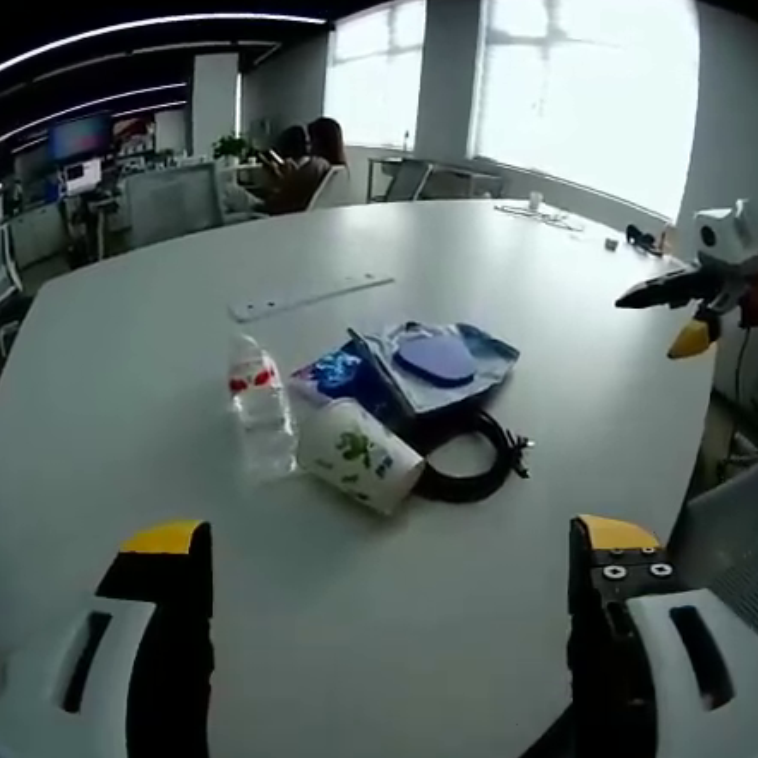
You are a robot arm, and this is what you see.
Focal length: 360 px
Q1. Measure longest side of the white paper cup at <348, 446>. Use cm. Return JSON.
A1. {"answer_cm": 9.5}

Q2. Not the length, the width: how wide is the white paper cup at <348, 446>, in cm? Return JSON.
A2. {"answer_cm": 5.9}

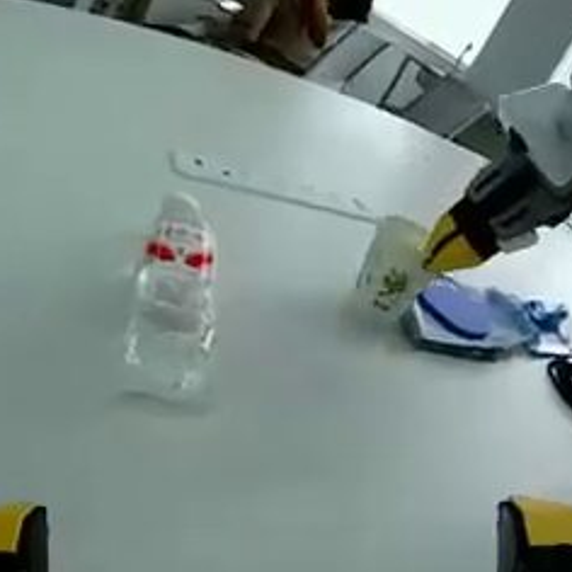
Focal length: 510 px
Q3. Measure longest side of the paper cup. Use cm. Return JSON.
A3. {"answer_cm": 9.0}

Q4. Not the length, the width: how wide is the paper cup, in cm? Return JSON.
A4. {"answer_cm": 5.8}

